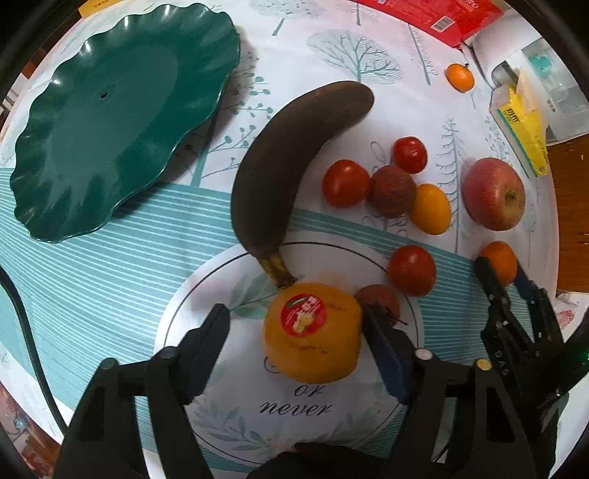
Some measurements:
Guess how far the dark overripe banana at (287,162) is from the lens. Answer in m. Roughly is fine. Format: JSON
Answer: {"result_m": 0.11}
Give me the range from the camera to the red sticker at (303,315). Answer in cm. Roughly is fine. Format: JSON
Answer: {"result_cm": 9}
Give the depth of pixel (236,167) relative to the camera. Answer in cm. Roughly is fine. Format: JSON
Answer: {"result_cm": 13}
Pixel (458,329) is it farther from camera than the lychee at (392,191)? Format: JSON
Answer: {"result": true}
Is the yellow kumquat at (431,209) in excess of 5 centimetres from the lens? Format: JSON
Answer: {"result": true}
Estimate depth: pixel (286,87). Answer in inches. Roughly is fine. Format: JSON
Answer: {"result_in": 5}
